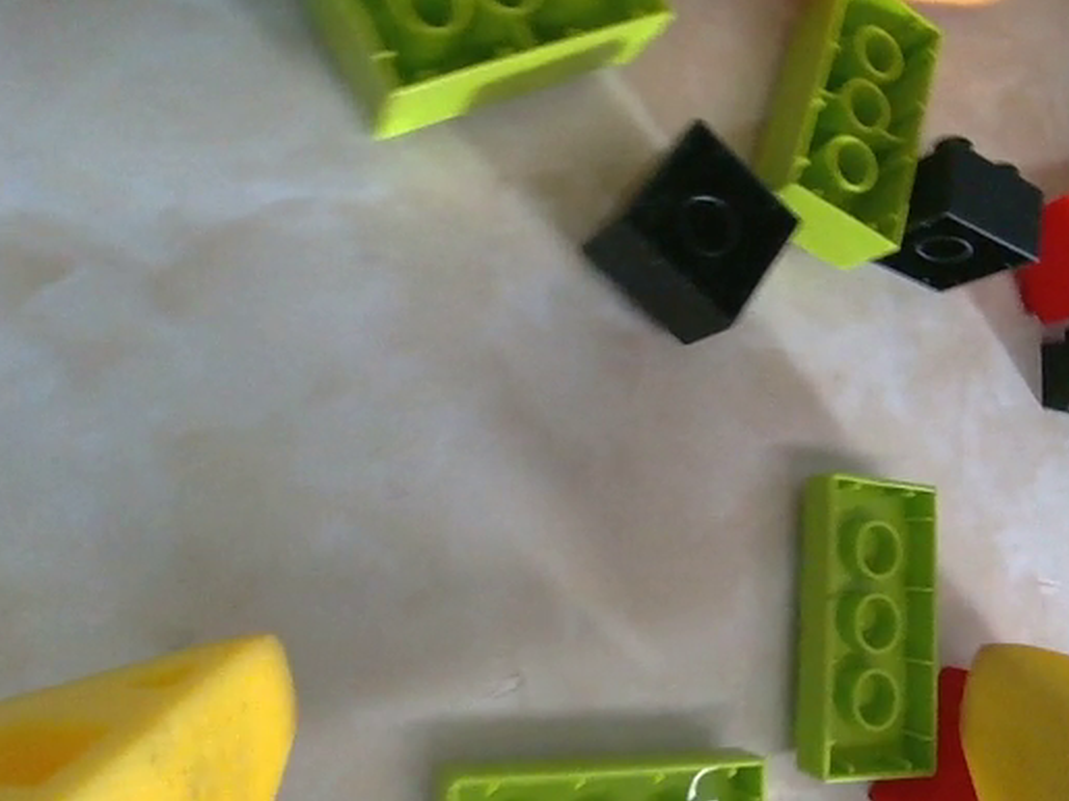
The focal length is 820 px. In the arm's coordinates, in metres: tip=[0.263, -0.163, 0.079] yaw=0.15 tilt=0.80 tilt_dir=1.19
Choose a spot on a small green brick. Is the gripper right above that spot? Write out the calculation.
Small green brick: pixel (868, 658)
Where the gripper would land: (459, 634)
Error right in the image ≈ 0.092 m
Error up in the image ≈ -0.008 m
Image right, in the arm's axes = (cos(yaw), sin(yaw)) = (cos(0.15), sin(0.15)) = (0.989, 0.149)
Image up, in the arm's axes = (-sin(yaw), cos(yaw)) = (-0.149, 0.989)
Move = error right · image right + error up · image up = 0.092 · (0.989, 0.149) + (-0.008) · (-0.149, 0.989) = (0.092, 0.006) m
Goal = tip + move = (0.263, -0.163) + (0.092, 0.006) = (0.355, -0.157) m
Length of the move = √(0.092² + 0.006²) = 0.092 m
Lined up (within 0.02 m)? 0.092 ≥ 0.02, so no
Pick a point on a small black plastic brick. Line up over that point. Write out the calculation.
Small black plastic brick: pixel (688, 252)
Where the gripper would land: (459, 634)
Error right in the image ≈ 0.035 m
Error up in the image ≈ 0.074 m
Image right, in the arm's axes = (cos(yaw), sin(yaw)) = (cos(0.15), sin(0.15)) = (0.989, 0.149)
Image up, in the arm's axes = (-sin(yaw), cos(yaw)) = (-0.149, 0.989)
Move = error right · image right + error up · image up = 0.035 · (0.989, 0.149) + 0.074 · (-0.149, 0.989) = (0.024, 0.078) m
Goal = tip + move = (0.263, -0.163) + (0.024, 0.078) = (0.287, -0.085) m
Length of the move = √(0.024² + 0.078²) = 0.082 m
Already lined up (within 0.02 m)? 0.082 ≥ 0.02, so no
